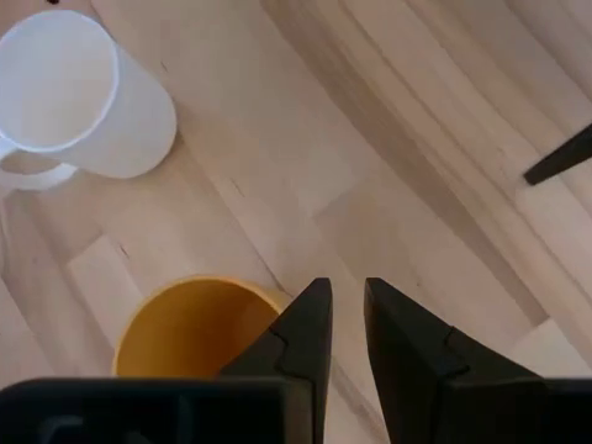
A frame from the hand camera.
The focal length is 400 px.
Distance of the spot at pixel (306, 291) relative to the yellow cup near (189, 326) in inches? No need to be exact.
About 6 in
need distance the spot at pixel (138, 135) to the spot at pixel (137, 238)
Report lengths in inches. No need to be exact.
About 4 in
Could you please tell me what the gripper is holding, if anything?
The gripper isn't holding anything between its jaws.
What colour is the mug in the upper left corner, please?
The mug in the upper left corner is white.
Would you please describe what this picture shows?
The picture shows a white mug and a yellow-orange cup on a light wooden surface, with dark gripper jaws at the bottom and a dark, thin object at the right edge.
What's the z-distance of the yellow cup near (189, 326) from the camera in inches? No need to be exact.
About 9 in
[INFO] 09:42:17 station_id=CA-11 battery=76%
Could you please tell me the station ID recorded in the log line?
The station ID in the log line is CA-11.
